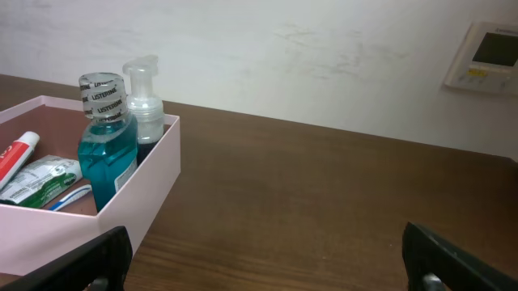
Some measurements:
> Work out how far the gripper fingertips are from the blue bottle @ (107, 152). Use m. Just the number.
0.17
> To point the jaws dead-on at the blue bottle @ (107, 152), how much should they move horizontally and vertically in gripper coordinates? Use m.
left: 0.12 / down: 0.02
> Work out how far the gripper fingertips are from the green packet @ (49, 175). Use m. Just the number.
0.33
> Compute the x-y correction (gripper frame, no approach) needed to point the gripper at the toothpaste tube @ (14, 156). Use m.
left: 0.27 / down: 0.06
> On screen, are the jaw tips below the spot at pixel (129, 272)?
no
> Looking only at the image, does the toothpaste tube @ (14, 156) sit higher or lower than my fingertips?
higher
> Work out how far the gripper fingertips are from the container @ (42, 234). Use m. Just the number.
0.21
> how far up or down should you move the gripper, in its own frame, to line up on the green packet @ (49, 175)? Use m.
down: 0.09
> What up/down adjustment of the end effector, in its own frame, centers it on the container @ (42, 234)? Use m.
down: 0.08
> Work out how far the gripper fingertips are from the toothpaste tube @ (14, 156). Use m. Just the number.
0.34
